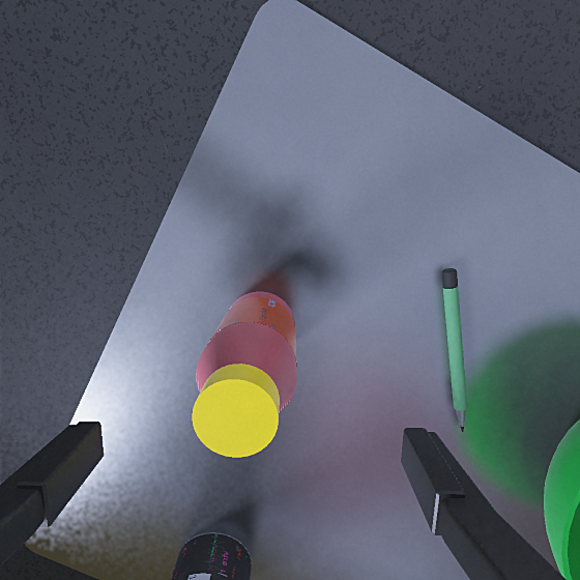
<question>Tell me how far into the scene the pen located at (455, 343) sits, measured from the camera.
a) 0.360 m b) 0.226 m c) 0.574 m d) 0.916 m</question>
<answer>b) 0.226 m</answer>
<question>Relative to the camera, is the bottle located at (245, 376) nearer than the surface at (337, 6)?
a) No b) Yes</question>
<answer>b) Yes</answer>
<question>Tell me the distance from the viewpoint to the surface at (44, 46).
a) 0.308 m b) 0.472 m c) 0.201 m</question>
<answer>c) 0.201 m</answer>
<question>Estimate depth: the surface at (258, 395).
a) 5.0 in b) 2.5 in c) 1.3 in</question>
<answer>a) 5.0 in</answer>
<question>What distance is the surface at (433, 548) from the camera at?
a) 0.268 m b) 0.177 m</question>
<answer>a) 0.268 m</answer>
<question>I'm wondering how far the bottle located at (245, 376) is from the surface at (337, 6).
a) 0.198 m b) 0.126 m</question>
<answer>a) 0.198 m</answer>
